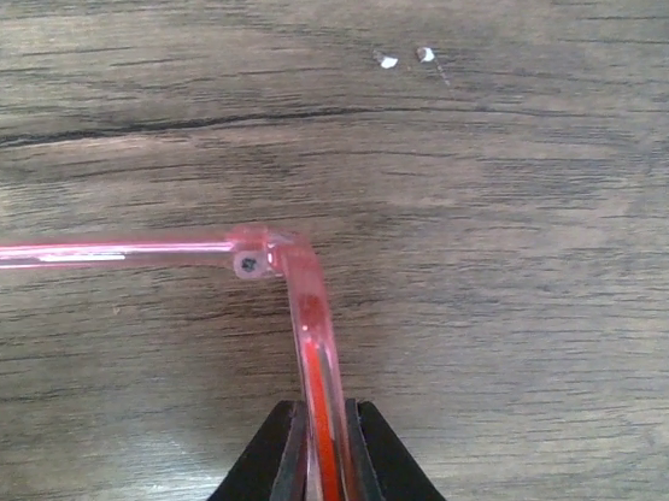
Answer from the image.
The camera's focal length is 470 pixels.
Depth of the spot at pixel x=628, y=318 from the viewer? Use a full sentence.
The camera is separated from the spot at pixel x=628, y=318 by 0.108 metres.
Could you estimate how far the spot at pixel x=348, y=199 is from the camera? Use a full sentence.
In this image, the depth of the spot at pixel x=348, y=199 is roughly 0.098 metres.
Give me the direct distance from the spot at pixel x=311, y=112 to the spot at pixel x=348, y=199. Use a full sentence.
In the real scene, the spot at pixel x=311, y=112 and the spot at pixel x=348, y=199 are separated by 0.019 metres, point to point.
How far is the spot at pixel x=584, y=389 from where the picture was taken? Use a full sentence.
From the viewpoint of this photo, the spot at pixel x=584, y=389 is 0.109 metres away.
How far is the spot at pixel x=634, y=118 to the spot at pixel x=1, y=407? Use a full sentence.
The estimated distance from the spot at pixel x=1, y=407 to the spot at pixel x=634, y=118 is 0.148 metres.
What is the direct line distance between the spot at pixel x=628, y=318 and the spot at pixel x=22, y=290? Use a full sentence.
As the crow flies, the spot at pixel x=628, y=318 to the spot at pixel x=22, y=290 is 0.132 metres.
Report the depth value at the spot at pixel x=311, y=112. Use a full sentence.
The spot at pixel x=311, y=112 appears at a camera distance of 0.095 metres.
Tell me the distance from the viewpoint to the spot at pixel x=1, y=407. Use a full sentence.
The range from the camera to the spot at pixel x=1, y=407 is 0.096 metres.
